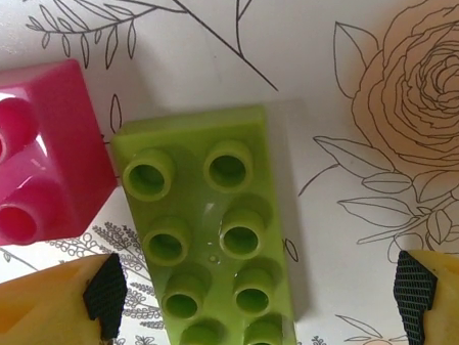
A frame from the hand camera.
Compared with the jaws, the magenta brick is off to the left.
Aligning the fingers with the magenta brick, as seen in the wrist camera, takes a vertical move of 32mm up.
